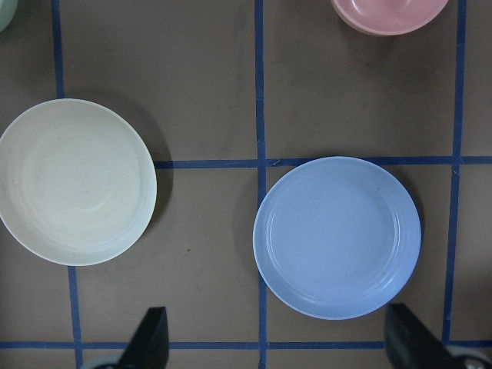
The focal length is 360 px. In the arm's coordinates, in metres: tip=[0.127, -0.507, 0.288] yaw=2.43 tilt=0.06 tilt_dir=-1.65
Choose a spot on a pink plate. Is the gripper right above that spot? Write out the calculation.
Pink plate: pixel (373, 17)
Where the gripper would land: (266, 220)
Offset right in the image: about 0.128 m
Offset up in the image: about 0.239 m
Image right, in the arm's axes = (cos(yaw), sin(yaw)) = (cos(2.43), sin(2.43)) = (-0.757, 0.653)
Image up, in the arm's axes = (-sin(yaw), cos(yaw)) = (-0.653, -0.757)
Move = offset right * image right + offset up * image up = 0.128 * (-0.757, 0.653) + 0.239 * (-0.653, -0.757) = (-0.253, -0.097) m
Goal = tip + move = (0.127, -0.507) + (-0.253, -0.097) = (-0.126, -0.604) m
Distance to move = sqrt((-0.253)^2 + (-0.097)^2) = 0.271 m
Lined up (within 0.02 m)? 0.271 >= 0.02, so no
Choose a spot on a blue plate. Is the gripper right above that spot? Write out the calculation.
Blue plate: pixel (337, 230)
Where the gripper would land: (266, 220)
Offset right in the image: about 0.090 m
Offset up in the image: about -0.015 m
Image right, in the arm's axes = (cos(yaw), sin(yaw)) = (cos(2.43), sin(2.43)) = (-0.757, 0.653)
Image up, in the arm's axes = (-sin(yaw), cos(yaw)) = (-0.653, -0.757)
Move = offset right * image right + offset up * image up = 0.090 * (-0.757, 0.653) + (-0.015) * (-0.653, -0.757) = (-0.058, 0.070) m
Goal = tip + move = (0.127, -0.507) + (-0.058, 0.070) = (0.069, -0.437) m
Distance to move = sqrt((-0.058)^2 + 0.070^2) = 0.091 m
Lined up (within 0.02 m)? 0.091 >= 0.02, so no
